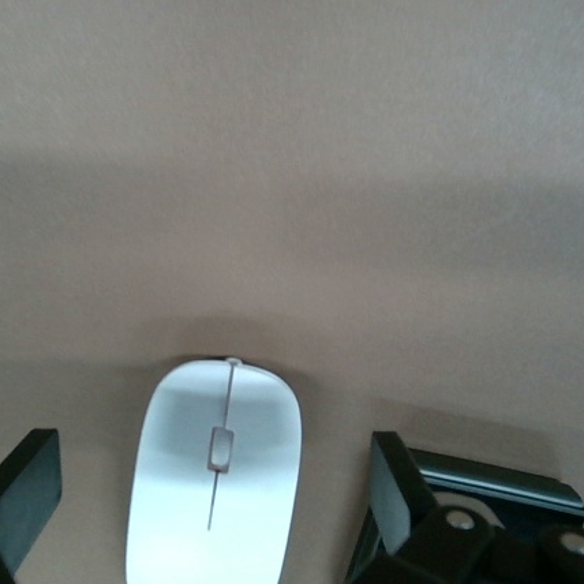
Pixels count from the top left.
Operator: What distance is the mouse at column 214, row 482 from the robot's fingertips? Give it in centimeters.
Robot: 1.9 centimeters
